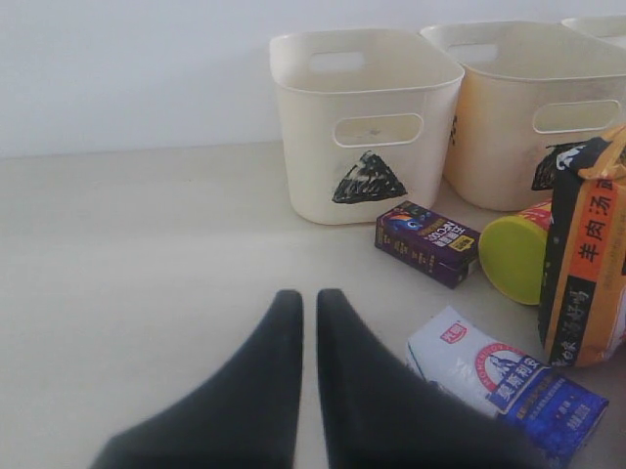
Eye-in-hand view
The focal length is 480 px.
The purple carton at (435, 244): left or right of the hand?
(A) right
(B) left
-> (A) right
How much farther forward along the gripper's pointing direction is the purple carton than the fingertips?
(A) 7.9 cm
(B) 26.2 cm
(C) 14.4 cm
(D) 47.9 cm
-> (B) 26.2 cm
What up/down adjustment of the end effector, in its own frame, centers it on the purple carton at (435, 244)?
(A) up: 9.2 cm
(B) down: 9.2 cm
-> (B) down: 9.2 cm
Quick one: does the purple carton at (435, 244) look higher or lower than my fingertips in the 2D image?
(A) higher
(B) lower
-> (A) higher
